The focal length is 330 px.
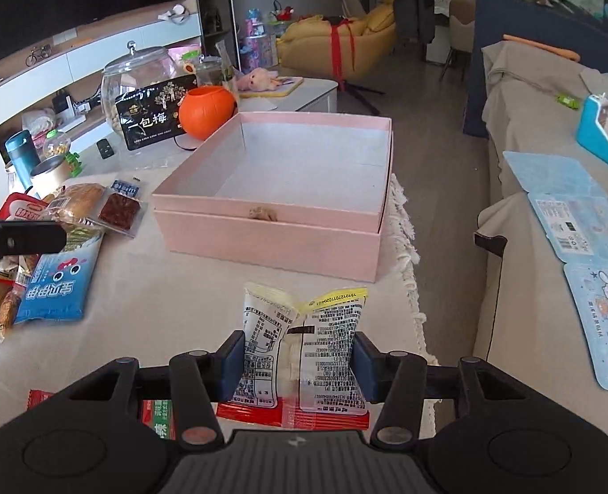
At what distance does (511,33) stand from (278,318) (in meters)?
1.931

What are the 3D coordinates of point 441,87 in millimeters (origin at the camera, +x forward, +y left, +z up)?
(2548, -1233, 1438)

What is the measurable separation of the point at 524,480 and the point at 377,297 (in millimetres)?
219

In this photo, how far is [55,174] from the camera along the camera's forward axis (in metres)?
0.499

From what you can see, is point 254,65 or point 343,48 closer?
point 343,48

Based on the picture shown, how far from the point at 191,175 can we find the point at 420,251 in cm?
91.2

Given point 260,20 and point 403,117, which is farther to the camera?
point 260,20

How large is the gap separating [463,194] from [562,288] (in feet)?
3.449

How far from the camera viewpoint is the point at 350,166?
0.408 metres

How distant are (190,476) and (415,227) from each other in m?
1.209

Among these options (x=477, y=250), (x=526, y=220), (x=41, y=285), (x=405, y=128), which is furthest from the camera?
(x=405, y=128)

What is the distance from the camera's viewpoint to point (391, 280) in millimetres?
265

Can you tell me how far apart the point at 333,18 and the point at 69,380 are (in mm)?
2091

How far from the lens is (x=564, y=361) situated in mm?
273

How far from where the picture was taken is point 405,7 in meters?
1.419

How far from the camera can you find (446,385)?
0.080m

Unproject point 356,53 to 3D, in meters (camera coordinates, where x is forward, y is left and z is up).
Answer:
(1.667, -0.305, 1.121)

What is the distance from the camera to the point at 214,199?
0.255 metres

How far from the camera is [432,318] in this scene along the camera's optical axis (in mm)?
876

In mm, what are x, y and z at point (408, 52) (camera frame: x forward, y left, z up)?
(3676, -1383, 2573)

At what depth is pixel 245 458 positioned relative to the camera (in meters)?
0.048

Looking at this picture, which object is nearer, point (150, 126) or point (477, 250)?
point (150, 126)

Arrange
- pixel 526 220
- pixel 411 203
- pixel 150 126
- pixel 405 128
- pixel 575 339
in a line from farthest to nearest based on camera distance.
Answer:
pixel 405 128
pixel 411 203
pixel 150 126
pixel 526 220
pixel 575 339
